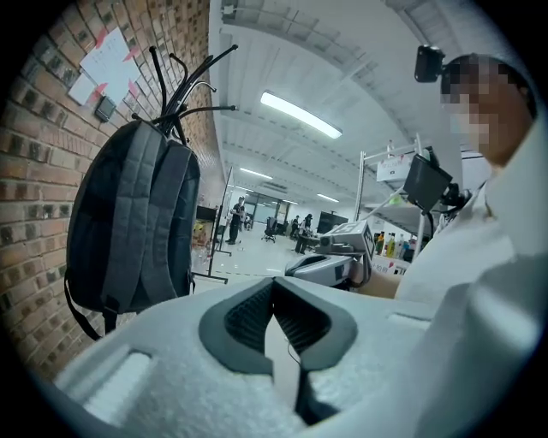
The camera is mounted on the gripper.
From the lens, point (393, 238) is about 866 millimeters away.
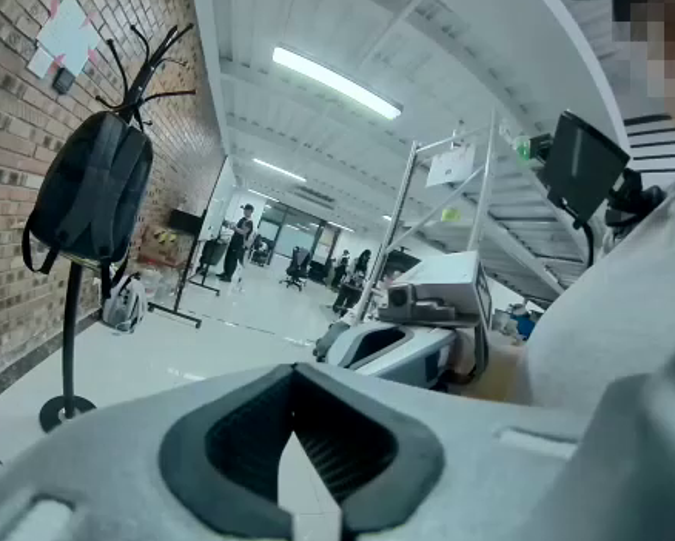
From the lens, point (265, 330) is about 2763 millimeters away.
